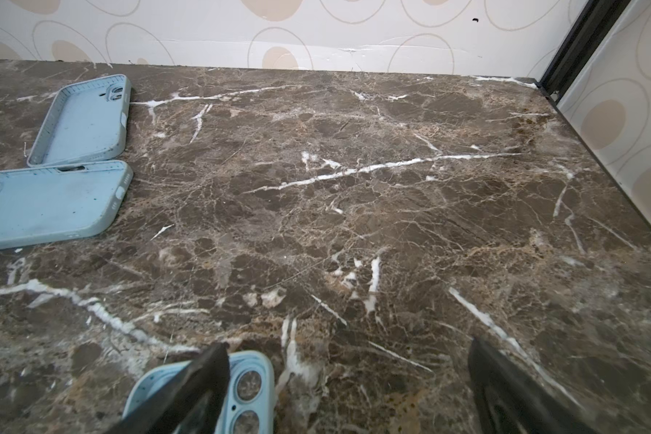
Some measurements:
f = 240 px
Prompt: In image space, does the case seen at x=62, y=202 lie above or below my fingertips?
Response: above

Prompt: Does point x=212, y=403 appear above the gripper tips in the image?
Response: no

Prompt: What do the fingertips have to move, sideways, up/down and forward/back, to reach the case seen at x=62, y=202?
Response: 24.3 cm left / 0.2 cm up / 13.0 cm forward

